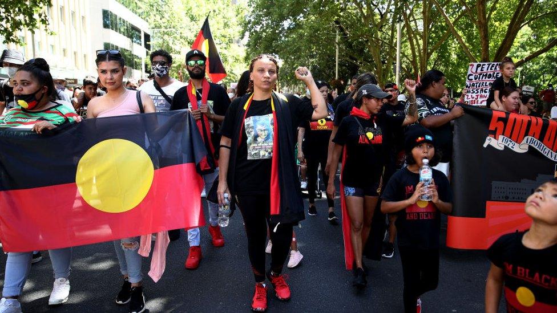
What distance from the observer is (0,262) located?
16.7ft

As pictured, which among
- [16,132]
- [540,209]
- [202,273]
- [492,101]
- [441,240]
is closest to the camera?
[540,209]

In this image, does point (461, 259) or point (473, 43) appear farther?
point (473, 43)

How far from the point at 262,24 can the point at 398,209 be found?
99.2ft

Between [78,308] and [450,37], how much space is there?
30.2m

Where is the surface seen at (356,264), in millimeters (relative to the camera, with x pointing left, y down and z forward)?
(-742, 1027, 4500)

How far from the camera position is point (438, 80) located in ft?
16.9

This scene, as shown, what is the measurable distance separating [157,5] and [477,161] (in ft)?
173

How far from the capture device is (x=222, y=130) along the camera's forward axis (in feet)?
13.1

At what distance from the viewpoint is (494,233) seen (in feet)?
16.3

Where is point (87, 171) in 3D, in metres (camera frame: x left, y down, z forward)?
(1.58, 0.12, 3.91)

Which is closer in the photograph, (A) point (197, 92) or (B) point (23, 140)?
(B) point (23, 140)

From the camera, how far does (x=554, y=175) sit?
4.99 m

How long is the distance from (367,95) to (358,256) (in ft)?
5.07

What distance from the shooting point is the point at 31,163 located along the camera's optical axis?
12.8ft

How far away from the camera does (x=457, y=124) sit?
5.05 metres

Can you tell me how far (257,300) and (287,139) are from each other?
1.36m

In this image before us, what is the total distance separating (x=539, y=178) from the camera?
197 inches

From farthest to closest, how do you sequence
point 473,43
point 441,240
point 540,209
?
point 473,43 → point 441,240 → point 540,209

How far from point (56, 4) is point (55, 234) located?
34.8 meters

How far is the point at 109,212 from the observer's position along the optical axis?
3908 millimetres

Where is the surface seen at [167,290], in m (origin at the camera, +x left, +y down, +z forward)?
(1.02, 1.24, 4.36)
